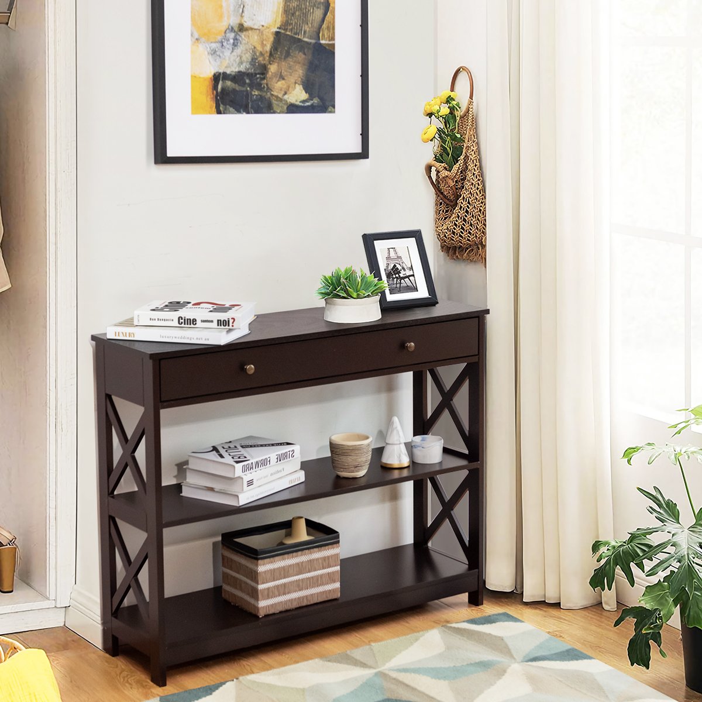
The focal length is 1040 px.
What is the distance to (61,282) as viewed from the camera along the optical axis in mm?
2775

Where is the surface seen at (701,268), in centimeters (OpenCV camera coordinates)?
(94, -22, 279)

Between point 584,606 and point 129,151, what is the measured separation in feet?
6.09

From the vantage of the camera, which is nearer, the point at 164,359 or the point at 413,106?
the point at 164,359

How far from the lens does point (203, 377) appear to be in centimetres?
257

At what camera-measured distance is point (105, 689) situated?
2.61m

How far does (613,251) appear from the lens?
300 cm

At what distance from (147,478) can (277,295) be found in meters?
0.74

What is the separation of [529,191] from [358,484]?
3.23ft

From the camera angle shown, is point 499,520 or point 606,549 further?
point 499,520

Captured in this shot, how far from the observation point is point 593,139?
2955 mm

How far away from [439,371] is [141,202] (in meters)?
1.13

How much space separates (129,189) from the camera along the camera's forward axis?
2.78 meters

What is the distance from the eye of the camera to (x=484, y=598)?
3.23 metres

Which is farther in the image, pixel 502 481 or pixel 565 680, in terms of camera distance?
pixel 502 481

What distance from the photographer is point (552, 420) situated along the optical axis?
3051 millimetres

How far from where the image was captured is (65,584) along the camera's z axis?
295 centimetres

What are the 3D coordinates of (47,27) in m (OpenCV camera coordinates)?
(-0.79, -0.84, 2.71)

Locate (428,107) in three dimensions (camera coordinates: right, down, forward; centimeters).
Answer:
(23, -73, 311)

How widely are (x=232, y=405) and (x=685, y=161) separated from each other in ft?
4.68

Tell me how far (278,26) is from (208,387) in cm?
107
